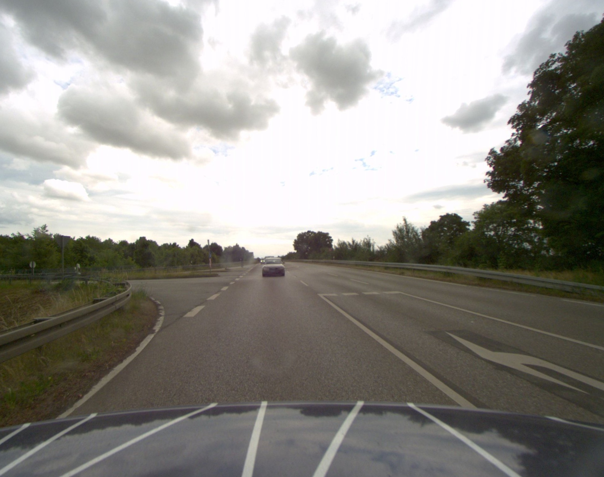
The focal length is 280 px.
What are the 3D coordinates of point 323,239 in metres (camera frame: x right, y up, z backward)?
(5.09, -0.47, -81.65)

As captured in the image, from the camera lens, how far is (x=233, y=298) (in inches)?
433

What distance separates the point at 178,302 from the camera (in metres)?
10.2

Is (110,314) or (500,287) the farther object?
(500,287)

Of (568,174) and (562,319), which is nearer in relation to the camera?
(562,319)

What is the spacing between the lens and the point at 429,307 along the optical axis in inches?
348

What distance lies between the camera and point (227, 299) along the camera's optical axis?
10.5 metres

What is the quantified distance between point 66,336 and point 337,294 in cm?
947

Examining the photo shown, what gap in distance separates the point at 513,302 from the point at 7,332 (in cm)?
1678

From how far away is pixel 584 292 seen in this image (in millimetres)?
9656

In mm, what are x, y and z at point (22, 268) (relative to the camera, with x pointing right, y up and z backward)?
(-36117, -3738, -31950)

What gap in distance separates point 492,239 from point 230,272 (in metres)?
36.3

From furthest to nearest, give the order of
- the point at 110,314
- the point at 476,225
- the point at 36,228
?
the point at 476,225 > the point at 36,228 > the point at 110,314

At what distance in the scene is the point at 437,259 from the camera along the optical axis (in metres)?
22.1

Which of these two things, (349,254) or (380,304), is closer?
(380,304)

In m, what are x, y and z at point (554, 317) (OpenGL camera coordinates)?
(5.85, -1.90, -7.48)

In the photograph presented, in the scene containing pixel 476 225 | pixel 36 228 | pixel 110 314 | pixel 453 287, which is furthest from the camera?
pixel 476 225

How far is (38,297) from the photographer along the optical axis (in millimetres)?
11736

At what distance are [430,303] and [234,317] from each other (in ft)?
20.2

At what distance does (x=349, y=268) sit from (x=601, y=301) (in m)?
23.0

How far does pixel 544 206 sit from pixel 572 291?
13.4ft

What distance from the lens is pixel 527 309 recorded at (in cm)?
856

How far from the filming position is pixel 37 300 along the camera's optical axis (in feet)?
36.9
